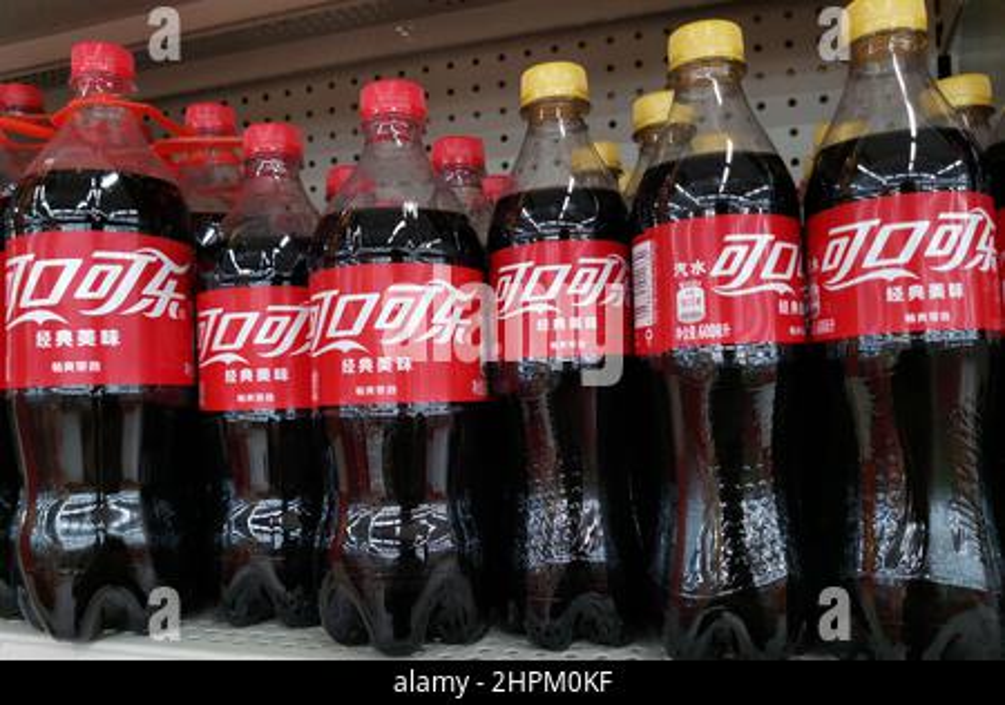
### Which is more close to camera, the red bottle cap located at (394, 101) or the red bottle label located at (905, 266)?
The red bottle label.

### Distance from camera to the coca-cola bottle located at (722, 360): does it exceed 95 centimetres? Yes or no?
No.

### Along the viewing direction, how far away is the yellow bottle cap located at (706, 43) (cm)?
54.2 centimetres.

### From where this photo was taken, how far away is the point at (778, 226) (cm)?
52.3 centimetres.

